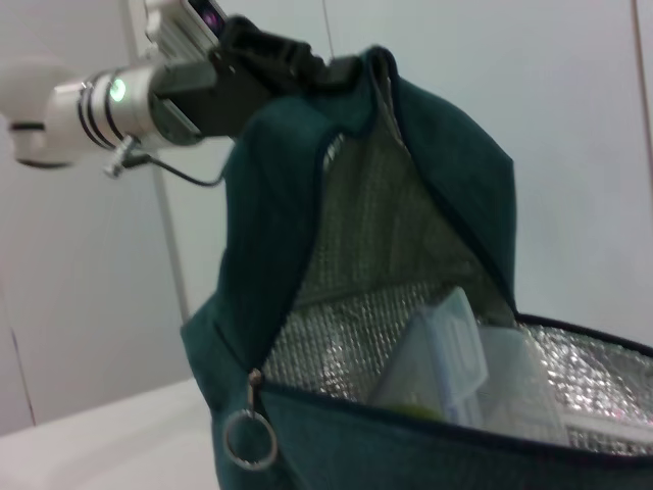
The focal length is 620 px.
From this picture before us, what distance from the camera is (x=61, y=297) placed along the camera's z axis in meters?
1.432

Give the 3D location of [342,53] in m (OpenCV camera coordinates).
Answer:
(0.011, -0.231, 0.736)

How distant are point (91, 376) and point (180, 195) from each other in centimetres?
48.4

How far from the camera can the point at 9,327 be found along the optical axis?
4.573 feet

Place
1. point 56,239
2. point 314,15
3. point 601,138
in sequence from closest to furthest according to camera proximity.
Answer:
point 601,138 < point 314,15 < point 56,239

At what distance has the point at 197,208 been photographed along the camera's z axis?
51.28 inches

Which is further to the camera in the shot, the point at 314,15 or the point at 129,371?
the point at 129,371

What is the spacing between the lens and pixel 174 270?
4.929 feet

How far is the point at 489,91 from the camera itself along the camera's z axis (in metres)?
0.572

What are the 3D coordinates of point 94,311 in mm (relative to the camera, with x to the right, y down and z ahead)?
(-560, 150, 1459)

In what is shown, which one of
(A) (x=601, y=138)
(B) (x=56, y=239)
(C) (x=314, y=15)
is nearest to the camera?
(A) (x=601, y=138)

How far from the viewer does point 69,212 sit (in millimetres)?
1429

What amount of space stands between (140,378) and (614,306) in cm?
124.0

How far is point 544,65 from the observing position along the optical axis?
1.709 ft

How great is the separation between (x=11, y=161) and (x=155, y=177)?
305 mm

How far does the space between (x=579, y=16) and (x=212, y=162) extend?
80.4cm

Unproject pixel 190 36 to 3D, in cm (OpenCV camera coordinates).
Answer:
(-10.1, -14.9, 43.8)

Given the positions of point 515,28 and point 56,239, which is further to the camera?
point 56,239

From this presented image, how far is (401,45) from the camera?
2.138 ft

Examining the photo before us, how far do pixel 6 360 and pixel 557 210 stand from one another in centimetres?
129.1

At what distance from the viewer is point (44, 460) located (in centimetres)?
62.8

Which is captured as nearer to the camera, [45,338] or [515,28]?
[515,28]

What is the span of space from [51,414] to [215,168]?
0.734 m
